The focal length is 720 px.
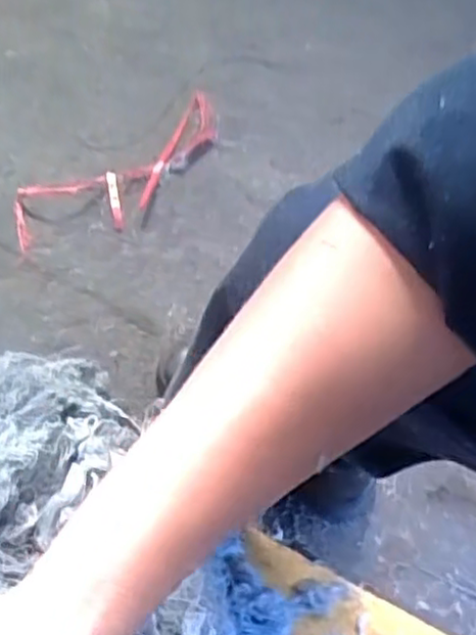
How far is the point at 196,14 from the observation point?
3.950ft

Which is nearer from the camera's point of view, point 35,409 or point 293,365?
point 293,365

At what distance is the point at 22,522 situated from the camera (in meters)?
0.573

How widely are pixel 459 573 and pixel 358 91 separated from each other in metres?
0.688

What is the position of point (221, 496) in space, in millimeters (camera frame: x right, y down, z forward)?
(-6, 63, 253)

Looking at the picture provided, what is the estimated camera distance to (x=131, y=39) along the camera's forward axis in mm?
1136

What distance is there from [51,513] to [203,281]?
42.0cm

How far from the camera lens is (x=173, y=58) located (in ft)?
3.652

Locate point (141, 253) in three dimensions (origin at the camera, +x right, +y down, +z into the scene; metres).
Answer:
(-0.124, -0.082, 0.930)

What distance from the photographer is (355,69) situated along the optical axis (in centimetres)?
112.0

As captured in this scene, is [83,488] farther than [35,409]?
No

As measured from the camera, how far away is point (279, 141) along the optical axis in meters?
1.042

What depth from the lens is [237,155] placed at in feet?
3.359

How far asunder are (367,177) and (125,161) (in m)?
0.800

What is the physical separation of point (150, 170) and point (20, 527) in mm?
561

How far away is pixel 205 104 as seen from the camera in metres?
1.077

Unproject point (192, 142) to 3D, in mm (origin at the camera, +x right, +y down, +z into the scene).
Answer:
(-64, -240, 1024)

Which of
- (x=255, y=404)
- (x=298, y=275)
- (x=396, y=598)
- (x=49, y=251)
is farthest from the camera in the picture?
(x=49, y=251)

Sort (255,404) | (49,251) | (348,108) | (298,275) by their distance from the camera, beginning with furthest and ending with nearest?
(348,108) > (49,251) > (298,275) > (255,404)

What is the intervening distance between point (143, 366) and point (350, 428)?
580 millimetres

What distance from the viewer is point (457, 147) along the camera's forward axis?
0.254 meters

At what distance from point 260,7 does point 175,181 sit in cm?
42.8

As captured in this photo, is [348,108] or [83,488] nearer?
[83,488]
